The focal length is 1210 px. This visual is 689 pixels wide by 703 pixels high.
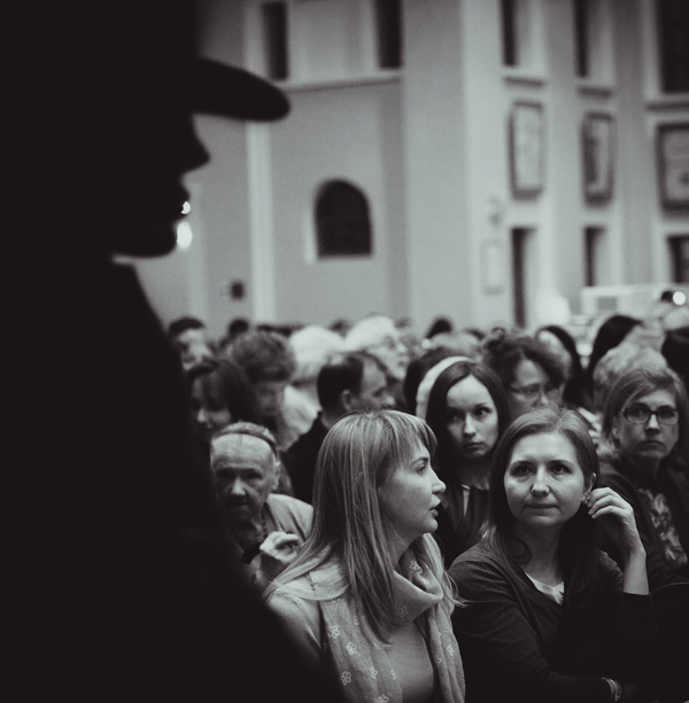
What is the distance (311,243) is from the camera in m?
22.4

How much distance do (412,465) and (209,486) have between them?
8.12 feet

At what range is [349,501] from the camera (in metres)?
3.11

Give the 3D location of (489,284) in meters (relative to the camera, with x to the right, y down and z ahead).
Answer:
(2.51, -1.15, 20.86)

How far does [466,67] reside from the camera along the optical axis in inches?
794

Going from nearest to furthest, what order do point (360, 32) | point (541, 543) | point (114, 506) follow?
point (114, 506), point (541, 543), point (360, 32)

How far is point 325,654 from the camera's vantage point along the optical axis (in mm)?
2947

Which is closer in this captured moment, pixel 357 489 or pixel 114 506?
pixel 114 506

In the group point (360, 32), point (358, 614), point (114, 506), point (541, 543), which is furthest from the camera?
point (360, 32)

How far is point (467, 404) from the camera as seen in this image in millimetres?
4645

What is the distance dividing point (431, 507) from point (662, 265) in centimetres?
2273

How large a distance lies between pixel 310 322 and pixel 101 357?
71.7ft

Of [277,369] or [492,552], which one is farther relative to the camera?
[277,369]

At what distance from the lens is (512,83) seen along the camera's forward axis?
21.6 metres

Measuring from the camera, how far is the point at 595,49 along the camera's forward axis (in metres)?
24.2

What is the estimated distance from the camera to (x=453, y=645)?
3105 mm

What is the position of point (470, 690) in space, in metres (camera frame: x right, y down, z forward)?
(0.35, 0.95, 3.39)

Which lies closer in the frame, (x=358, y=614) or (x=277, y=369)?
(x=358, y=614)

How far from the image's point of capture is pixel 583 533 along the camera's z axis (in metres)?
3.59

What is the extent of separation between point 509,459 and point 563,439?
0.56 feet

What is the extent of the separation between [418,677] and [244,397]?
9.26ft

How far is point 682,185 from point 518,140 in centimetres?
484

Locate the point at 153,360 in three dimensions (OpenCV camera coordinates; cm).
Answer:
(-11, 1, 71)
